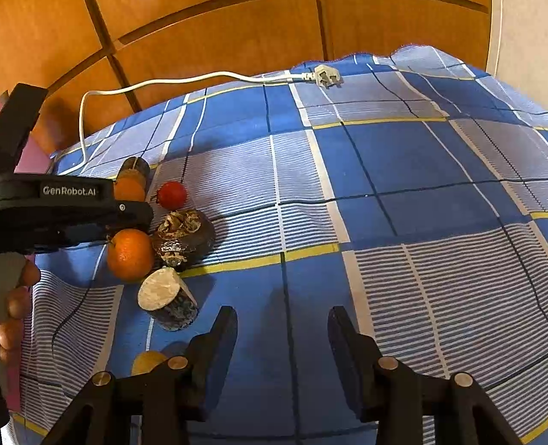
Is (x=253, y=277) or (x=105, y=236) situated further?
(x=105, y=236)

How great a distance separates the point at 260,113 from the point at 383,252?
0.772 ft

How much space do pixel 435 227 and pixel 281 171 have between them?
13.6 centimetres

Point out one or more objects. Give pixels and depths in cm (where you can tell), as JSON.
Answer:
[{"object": "yellow fruit", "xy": [148, 363]}, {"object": "plug", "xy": [326, 76], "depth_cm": 33.0}]

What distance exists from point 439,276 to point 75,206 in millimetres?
216

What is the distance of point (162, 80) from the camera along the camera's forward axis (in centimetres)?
36.5

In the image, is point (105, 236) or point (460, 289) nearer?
point (460, 289)

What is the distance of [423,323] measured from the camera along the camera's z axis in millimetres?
120

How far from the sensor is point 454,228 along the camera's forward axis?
6.18 inches

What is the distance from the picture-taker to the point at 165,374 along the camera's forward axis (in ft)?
0.215

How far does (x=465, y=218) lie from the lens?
0.161 m

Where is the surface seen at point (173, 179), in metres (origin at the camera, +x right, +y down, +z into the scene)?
(-0.104, -0.045, 0.258)

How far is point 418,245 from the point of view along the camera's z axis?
6.09 inches

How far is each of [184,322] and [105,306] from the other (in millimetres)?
82

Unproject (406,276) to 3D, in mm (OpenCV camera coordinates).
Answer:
(80, 32, 142)

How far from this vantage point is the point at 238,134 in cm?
28.6

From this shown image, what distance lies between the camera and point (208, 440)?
9.8 centimetres

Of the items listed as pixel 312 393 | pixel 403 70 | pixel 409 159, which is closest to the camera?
pixel 312 393
